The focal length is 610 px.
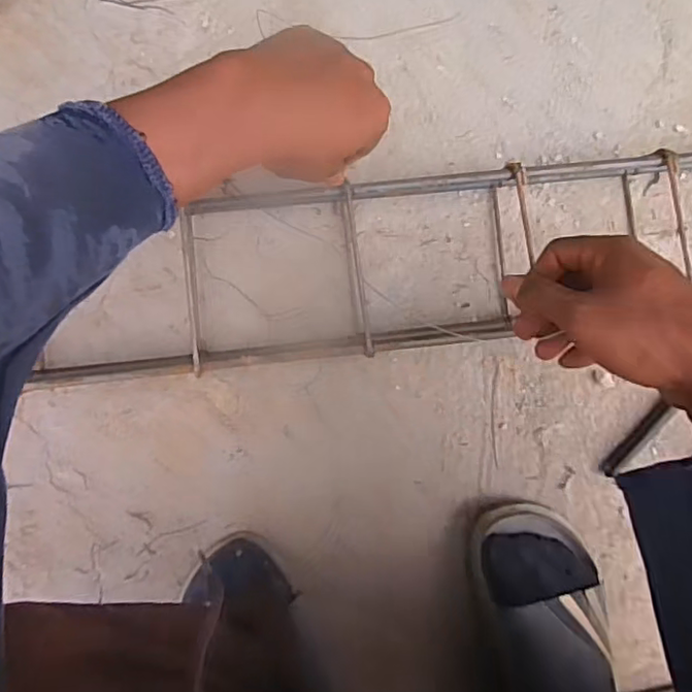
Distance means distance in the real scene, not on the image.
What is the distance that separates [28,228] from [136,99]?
3.17 inches

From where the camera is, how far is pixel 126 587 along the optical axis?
0.561 meters

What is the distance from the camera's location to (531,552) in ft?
1.811

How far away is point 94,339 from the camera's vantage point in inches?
21.10

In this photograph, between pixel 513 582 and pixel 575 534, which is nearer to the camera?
pixel 513 582

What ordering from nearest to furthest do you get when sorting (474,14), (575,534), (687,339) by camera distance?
(687,339), (474,14), (575,534)

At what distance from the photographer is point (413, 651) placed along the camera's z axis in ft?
1.983

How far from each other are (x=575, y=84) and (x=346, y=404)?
373 mm

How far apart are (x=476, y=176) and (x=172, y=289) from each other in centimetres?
28.1

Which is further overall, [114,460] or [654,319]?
[114,460]

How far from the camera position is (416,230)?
1.830 ft

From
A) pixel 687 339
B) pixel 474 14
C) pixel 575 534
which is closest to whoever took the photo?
pixel 687 339

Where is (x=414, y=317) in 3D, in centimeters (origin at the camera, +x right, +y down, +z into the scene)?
(6.1, -3.0, 56.2)

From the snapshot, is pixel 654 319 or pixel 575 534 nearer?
pixel 654 319

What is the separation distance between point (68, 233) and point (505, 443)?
1.449 ft

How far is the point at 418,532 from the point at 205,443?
204mm

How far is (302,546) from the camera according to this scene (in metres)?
0.582

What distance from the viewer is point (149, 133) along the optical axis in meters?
0.273

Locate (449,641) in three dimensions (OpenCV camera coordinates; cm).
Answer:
(8.9, 25.1, 60.1)

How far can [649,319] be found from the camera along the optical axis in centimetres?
34.2

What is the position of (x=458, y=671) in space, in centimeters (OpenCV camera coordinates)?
(9.6, 27.3, 59.8)

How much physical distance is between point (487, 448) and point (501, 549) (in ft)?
0.270

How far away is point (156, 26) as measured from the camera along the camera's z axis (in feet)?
1.653
